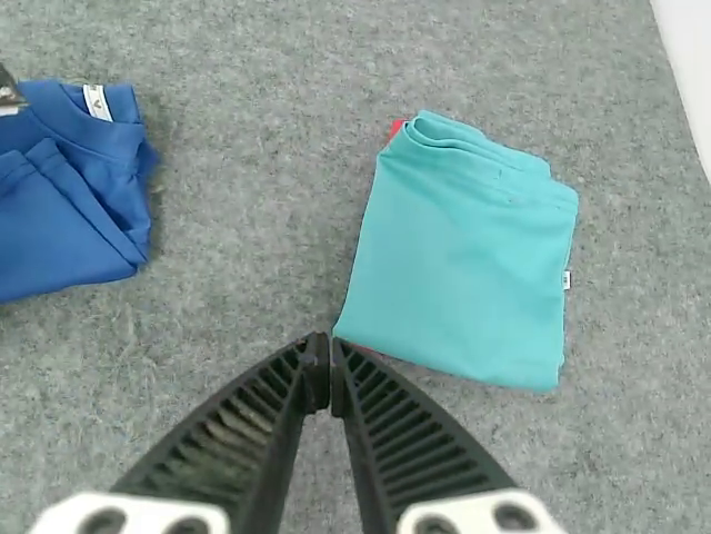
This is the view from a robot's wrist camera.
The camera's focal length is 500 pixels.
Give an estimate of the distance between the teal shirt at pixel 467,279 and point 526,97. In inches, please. About 7.5 inches.
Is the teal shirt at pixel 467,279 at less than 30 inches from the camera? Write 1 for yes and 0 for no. 1
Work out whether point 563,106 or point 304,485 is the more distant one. Point 563,106.
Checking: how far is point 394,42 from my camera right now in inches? About 15.6 inches.
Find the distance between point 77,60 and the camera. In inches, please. About 12.9 inches.
